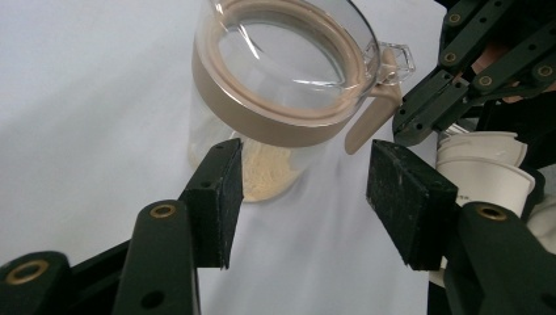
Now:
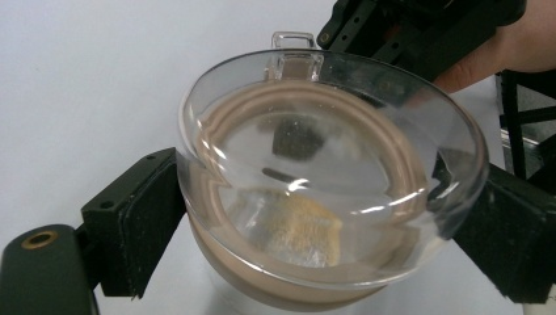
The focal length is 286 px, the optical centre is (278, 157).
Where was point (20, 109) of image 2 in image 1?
out of view
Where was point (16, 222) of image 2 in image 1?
[35, 88]
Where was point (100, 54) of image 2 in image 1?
out of view
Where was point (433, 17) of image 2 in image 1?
out of view
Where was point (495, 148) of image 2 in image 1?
hidden
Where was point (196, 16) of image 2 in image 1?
out of view
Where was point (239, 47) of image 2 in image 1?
out of view
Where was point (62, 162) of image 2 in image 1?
[73, 47]
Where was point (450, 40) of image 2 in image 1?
out of view
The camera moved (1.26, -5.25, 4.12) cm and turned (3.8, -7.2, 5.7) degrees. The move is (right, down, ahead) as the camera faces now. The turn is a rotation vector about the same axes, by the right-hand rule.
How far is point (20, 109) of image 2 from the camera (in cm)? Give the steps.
In image 1: out of view, so can't triangulate
Depth by eye: about 19.4 cm
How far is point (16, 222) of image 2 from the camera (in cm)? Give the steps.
In image 1: (35, 88)
Lens distortion: small
Corrected for the turn = (35, 88) rotated by (-3.8, 7.2, -5.7) degrees = (89, 133)
Shift in y = 133 - 222 = -89 px
Pixels from centre = 133 - 157 = -24 px
Depth = (focal length * move down - pixels from centre * move ahead) / shift = (286 * (-5.25) - (-24) * 4.12) / (-89) = (-1501.5 - (-98.88)) / (-89) = -1402.62 / (-89) = 15.8 cm
